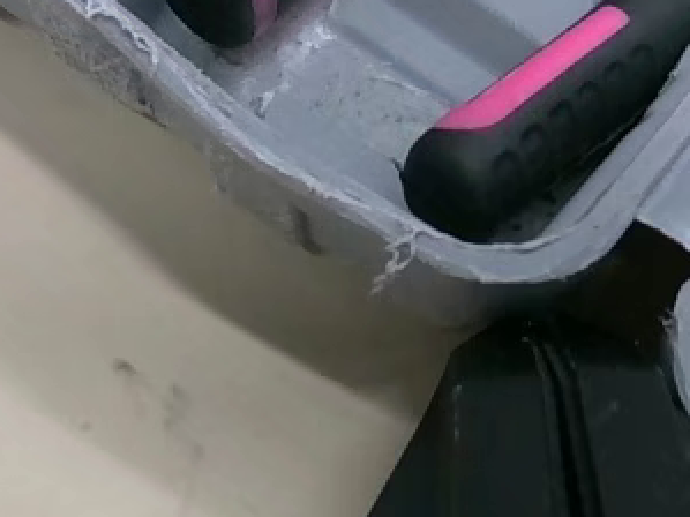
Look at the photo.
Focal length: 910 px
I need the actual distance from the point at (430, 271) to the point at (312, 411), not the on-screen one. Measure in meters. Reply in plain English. The straight-line distance between the point at (430, 271) and the point at (312, 411) is 0.030 m.
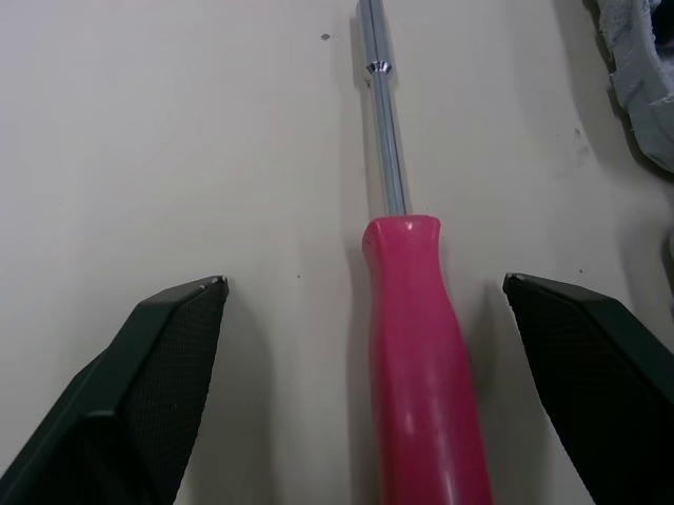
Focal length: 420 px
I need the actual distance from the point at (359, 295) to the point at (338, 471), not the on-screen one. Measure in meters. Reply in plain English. The straight-line distance between the point at (359, 295) and the point at (338, 471) is 0.040 m.
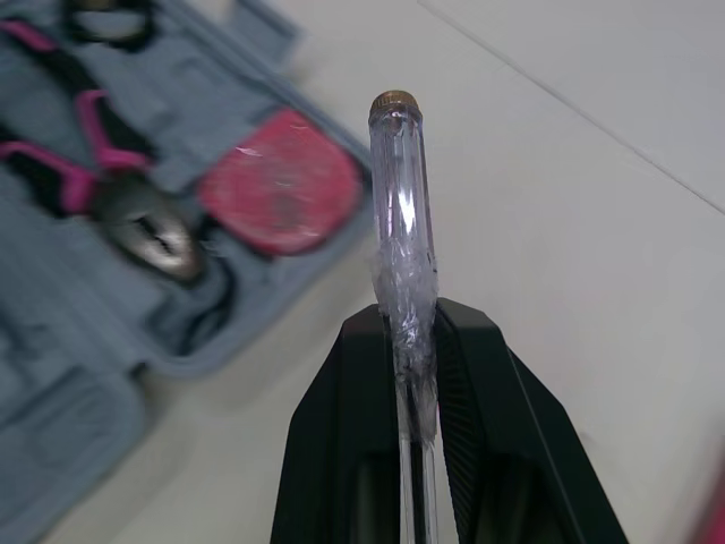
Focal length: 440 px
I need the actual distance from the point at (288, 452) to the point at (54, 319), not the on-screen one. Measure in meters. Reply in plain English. The straight-line distance between the point at (288, 452) and the point at (54, 319) is 0.147 m.
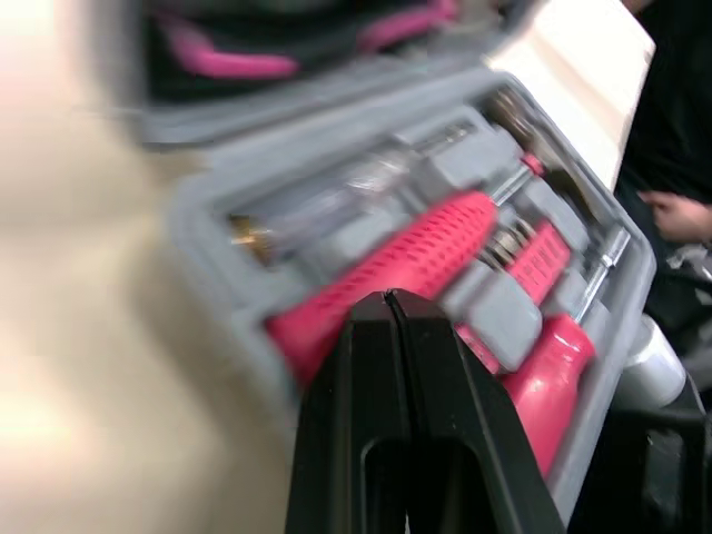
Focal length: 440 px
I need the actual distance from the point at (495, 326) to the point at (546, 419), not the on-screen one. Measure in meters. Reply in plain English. The straight-line distance between the point at (495, 326) and the point at (546, 419) is 0.027 m.
